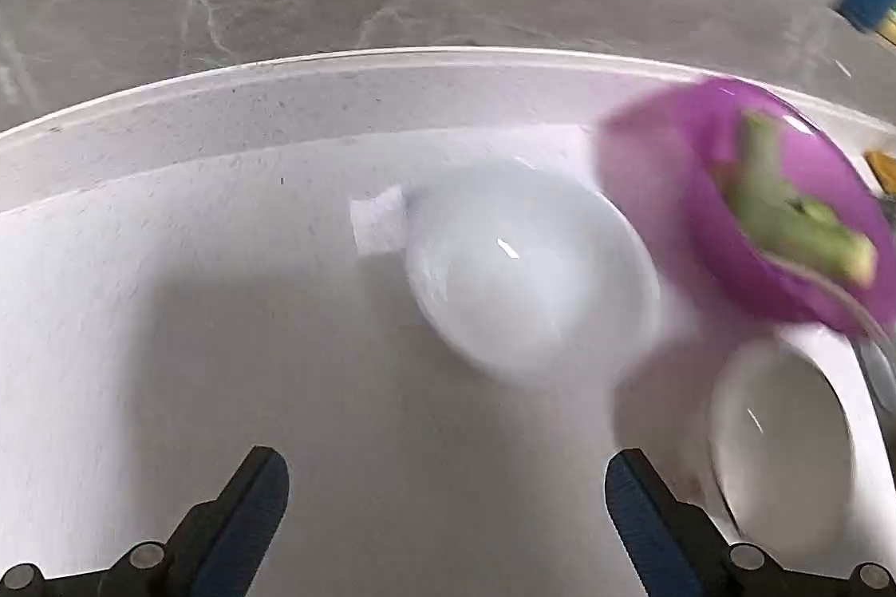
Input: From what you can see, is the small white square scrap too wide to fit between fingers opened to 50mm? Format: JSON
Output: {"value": false}
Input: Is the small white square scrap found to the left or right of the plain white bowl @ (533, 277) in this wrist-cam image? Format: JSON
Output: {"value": "left"}
